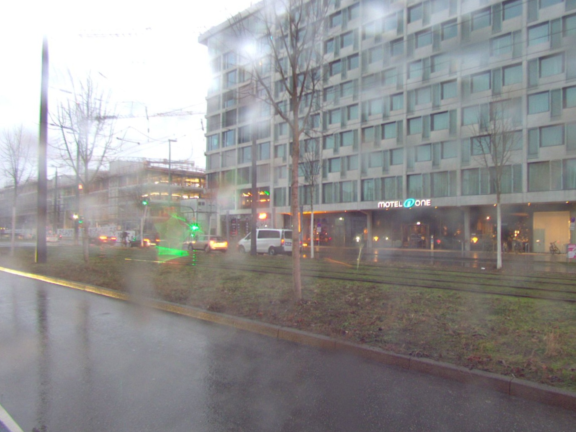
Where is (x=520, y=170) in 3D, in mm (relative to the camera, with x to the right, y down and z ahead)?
(19560, -3738, 33574)

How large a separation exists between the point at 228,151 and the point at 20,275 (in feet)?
176

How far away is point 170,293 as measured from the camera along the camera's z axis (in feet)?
29.9

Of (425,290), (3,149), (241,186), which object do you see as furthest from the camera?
(241,186)

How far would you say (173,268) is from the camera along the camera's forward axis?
1603cm

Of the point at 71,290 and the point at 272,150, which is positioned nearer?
the point at 71,290

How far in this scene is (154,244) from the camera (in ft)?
135

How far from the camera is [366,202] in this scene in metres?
45.2

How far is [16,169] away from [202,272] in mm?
13672

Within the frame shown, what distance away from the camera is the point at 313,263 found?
728 inches

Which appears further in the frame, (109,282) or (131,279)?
(131,279)

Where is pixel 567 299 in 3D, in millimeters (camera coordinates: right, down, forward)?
(5365, 1553, 7562)

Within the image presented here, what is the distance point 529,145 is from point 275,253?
23.0 metres

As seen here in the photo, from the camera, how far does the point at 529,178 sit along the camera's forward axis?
33163 millimetres

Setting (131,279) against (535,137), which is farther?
(535,137)

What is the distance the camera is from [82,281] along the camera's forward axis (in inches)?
467

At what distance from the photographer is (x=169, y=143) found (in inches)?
1357

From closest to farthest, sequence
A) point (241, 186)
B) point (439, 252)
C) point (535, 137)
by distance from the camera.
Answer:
point (535, 137)
point (439, 252)
point (241, 186)

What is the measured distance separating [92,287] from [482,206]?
1355 inches

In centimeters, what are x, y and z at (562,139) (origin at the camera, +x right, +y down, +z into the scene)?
(2190, -594, 3154)

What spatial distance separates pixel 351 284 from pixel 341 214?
40333 mm

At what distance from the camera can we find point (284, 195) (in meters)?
54.4

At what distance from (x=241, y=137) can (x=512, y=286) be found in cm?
5841
